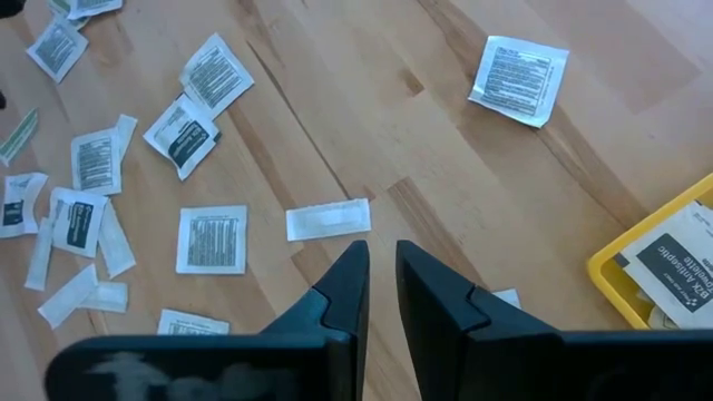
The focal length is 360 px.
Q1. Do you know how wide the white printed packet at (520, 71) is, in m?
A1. About 0.052 meters, judging by the image.

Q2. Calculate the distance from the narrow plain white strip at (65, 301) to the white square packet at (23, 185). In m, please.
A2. It's about 0.116 meters.

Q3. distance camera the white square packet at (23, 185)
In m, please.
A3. Close to 0.324 meters.

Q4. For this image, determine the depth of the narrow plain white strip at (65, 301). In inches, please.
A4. The narrow plain white strip at (65, 301) sits about 11.7 inches away.

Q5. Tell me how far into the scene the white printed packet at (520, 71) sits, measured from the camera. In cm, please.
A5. Roughly 23.6 centimeters.

